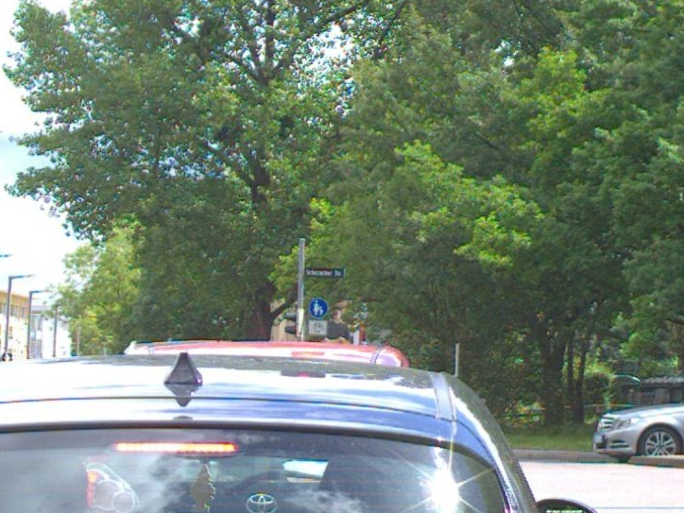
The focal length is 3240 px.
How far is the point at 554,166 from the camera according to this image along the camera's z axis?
68244 millimetres

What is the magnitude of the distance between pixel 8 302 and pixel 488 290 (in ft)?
35.8

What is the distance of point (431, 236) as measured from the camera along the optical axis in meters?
68.2

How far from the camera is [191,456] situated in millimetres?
5516

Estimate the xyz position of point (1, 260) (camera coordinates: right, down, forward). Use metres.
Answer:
(-7.00, 0.08, 66.60)

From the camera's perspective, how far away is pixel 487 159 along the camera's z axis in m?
70.9

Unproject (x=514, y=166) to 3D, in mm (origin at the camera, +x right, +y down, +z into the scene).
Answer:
(3751, -1943, 70455)

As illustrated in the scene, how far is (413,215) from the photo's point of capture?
68.5 metres

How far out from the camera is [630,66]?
6544 centimetres

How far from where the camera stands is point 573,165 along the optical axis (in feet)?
218

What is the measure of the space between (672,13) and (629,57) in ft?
24.2

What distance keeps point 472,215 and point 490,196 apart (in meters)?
0.81

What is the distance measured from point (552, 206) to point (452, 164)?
2.24 metres

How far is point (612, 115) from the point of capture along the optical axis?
6546cm

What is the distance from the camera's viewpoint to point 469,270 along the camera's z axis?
68112 millimetres

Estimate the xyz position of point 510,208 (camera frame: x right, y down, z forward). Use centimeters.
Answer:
(337, -96, 6480)
